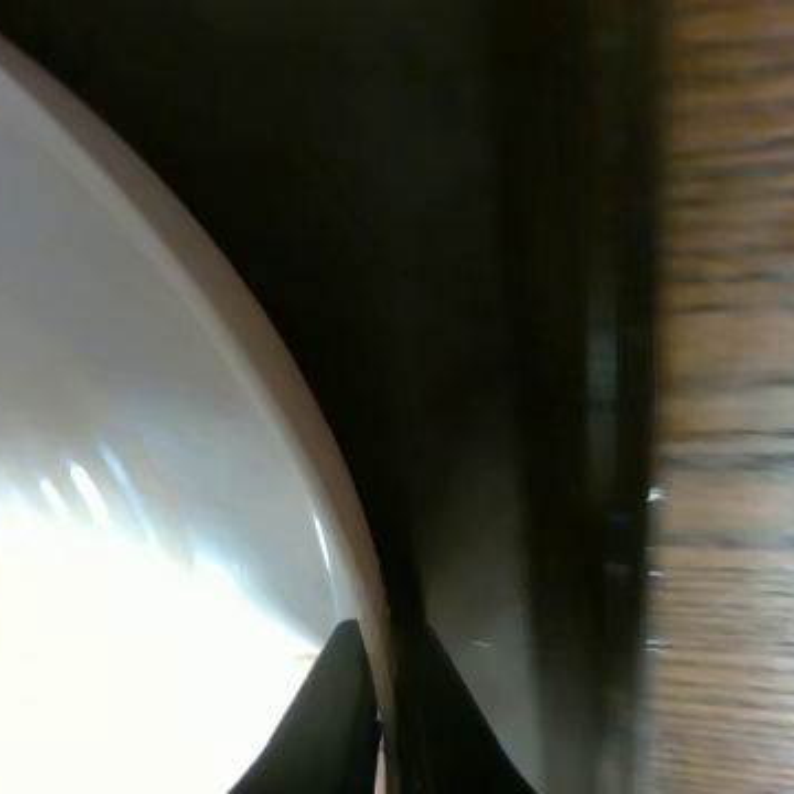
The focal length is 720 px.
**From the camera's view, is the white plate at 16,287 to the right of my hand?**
nope

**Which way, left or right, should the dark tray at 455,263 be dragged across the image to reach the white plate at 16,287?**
left

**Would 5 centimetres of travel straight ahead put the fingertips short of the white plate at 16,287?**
nope

